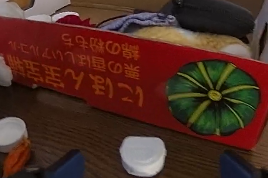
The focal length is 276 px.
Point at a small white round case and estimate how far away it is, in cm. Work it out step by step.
Location: (142, 156)
Edges: (120, 157), (166, 157)
Size in the image = 166 − 120 = 46 px
Actual size ≈ 2.8 cm
Distance = focal length × actual size ÷ size in the image = 276 × 2.8 ÷ 46 = 16.8 cm
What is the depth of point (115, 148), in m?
0.18
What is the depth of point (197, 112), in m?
0.18
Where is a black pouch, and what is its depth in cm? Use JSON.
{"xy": [211, 11], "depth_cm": 20.6}
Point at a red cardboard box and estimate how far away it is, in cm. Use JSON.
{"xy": [115, 78], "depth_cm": 18.8}
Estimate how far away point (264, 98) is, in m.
0.15
